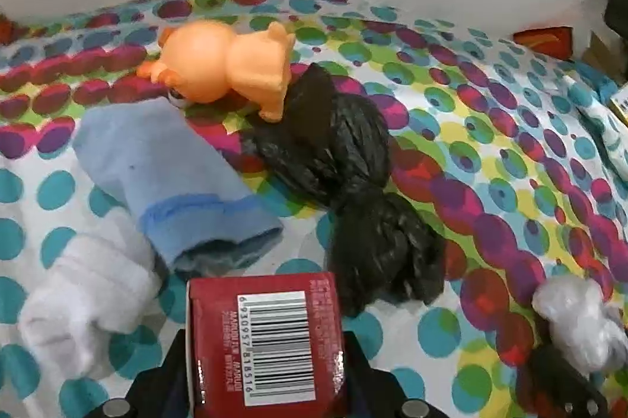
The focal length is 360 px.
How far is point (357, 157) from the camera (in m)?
0.155
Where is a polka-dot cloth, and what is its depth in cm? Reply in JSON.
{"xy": [532, 183], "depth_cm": 19.6}
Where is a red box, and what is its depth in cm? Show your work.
Pixel: (263, 338)
Edges: (186, 354), (342, 346)
Size in the image = √((342 - 186)² + (354 - 346)²) = 156 px
True size ≈ 4.3 cm
Depth = focal length × true size / size in the image = 360 × 4.3 / 156 = 9.9 cm
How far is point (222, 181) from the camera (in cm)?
15.2
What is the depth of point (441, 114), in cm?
21.1
